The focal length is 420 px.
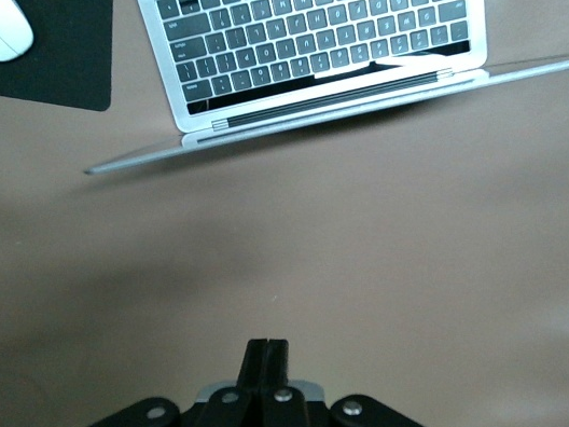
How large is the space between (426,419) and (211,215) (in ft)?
1.290

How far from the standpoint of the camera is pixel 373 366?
51.5 cm

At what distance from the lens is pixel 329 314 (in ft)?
1.601

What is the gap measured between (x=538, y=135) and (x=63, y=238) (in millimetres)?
508

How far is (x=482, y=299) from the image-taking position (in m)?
0.484

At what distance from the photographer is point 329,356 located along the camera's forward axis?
1.671 ft

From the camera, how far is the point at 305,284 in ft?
1.553

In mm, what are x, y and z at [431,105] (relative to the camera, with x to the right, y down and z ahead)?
(145, -107, 405)

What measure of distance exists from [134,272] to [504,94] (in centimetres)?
42.8

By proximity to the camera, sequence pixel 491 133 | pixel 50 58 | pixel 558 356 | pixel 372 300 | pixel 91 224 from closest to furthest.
pixel 50 58 < pixel 491 133 < pixel 91 224 < pixel 372 300 < pixel 558 356

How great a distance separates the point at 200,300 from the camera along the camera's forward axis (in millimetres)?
478

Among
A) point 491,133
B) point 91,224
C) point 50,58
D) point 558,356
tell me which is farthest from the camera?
point 558,356

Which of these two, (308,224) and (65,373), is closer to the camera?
(308,224)

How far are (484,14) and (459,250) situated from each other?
242 mm

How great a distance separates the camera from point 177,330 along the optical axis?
492 millimetres

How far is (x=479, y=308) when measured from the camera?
48.9 cm

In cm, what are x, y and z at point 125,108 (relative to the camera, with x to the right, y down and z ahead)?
(-15.3, -10.1, 40.2)

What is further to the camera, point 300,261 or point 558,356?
point 558,356

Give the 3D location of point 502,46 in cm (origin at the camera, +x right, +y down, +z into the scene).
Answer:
(20.7, -15.8, 38.6)

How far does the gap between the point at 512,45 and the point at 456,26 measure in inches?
2.42

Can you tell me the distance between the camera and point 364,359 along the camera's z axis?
51.2cm

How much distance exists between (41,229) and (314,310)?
1.014ft

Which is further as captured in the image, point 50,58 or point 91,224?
point 91,224
